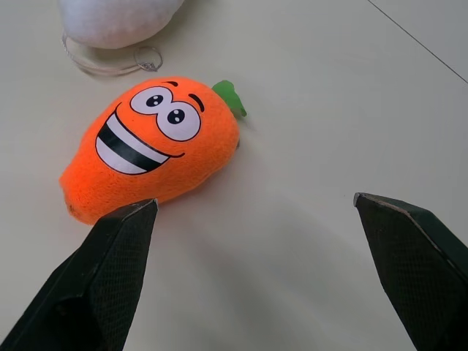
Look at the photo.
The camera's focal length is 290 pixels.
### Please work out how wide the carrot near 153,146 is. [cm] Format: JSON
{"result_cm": 6.2}

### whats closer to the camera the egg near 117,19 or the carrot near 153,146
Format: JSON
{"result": "carrot"}

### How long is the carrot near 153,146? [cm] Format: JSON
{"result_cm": 9.9}

